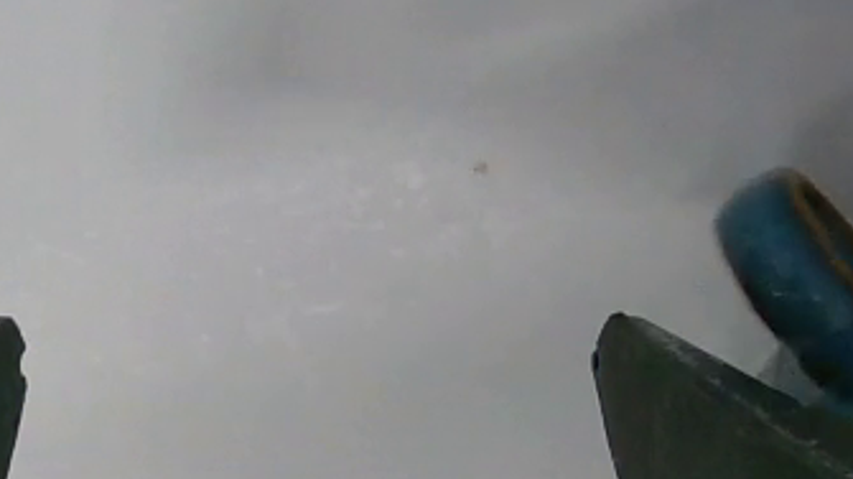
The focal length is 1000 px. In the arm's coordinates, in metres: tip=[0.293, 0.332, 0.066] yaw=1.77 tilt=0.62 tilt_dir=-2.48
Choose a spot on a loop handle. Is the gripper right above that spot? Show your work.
Loop handle: at (800, 266)
Going straight down, the gripper lands at: (385, 233)
Offset right in the picture ~ 0.069 m
Offset up in the picture ~ 0.012 m (measured parallel to the ground, though from here the point appears below the landing spot)
Picture right, in the arm's axes = (cos(yaw), sin(yaw)) = (cos(1.77), sin(1.77)) = (-0.198, 0.980)
Picture up, in the arm's axes = (-sin(yaw), cos(yaw)) = (-0.980, -0.198)
Move = offset right * picture right + offset up * picture up = 0.069 * (-0.198, 0.980) + 0.012 * (-0.980, -0.198) = (-0.025, 0.065) m
Target = tip + move = (0.293, 0.332) + (-0.025, 0.065) = (0.268, 0.397) m
Length of the move = sqrt((-0.025)**2 + 0.065**2) = 0.070 m
Lined up (within 0.02 m)? 0.070 >= 0.02, so no
